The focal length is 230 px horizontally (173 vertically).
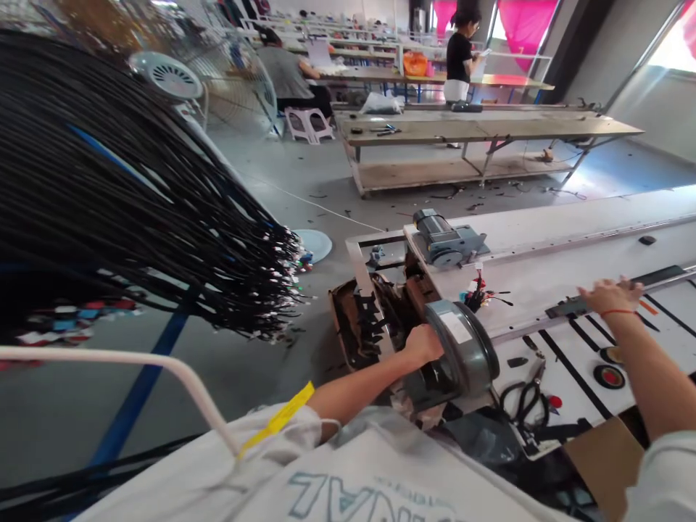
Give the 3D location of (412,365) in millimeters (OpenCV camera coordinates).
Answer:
(102, 229, 376)

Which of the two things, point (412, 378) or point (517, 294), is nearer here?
point (412, 378)

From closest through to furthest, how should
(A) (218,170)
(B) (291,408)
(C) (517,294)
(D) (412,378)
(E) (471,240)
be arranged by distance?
1. (B) (291,408)
2. (D) (412,378)
3. (C) (517,294)
4. (E) (471,240)
5. (A) (218,170)

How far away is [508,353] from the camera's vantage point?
446mm

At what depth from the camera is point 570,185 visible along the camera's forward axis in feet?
6.236

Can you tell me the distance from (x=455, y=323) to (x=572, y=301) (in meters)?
0.349

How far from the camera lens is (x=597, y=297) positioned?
309mm

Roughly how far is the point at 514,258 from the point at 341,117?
180.0 cm

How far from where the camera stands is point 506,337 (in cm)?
46.4

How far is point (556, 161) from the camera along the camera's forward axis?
2049 millimetres

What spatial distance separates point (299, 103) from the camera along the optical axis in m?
3.051

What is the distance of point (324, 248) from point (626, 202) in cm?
193.6

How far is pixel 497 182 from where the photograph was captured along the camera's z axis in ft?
6.949

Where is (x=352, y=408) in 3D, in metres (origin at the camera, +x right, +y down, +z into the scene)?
(0.009, 0.274, 0.352)

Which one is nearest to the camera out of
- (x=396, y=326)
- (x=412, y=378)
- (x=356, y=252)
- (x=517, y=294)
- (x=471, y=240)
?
(x=412, y=378)

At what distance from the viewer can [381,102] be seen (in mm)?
1635

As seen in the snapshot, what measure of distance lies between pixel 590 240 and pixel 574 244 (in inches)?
3.28

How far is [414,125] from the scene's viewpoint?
5.059 feet

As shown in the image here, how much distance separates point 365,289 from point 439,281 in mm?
213

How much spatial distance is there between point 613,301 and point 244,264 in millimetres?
1234

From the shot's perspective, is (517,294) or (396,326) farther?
(396,326)

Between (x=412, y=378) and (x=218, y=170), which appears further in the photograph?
(x=218, y=170)

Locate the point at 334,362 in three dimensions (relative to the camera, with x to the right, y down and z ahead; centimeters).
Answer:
(-5.9, 76.7, 145.9)
